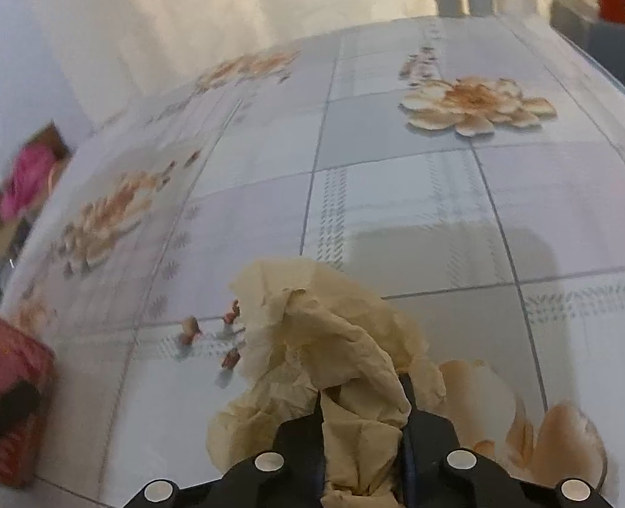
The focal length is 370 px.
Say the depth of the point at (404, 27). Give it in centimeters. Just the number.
33.2
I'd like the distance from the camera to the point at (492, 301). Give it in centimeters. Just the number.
11.2
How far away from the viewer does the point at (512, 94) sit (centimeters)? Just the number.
19.5
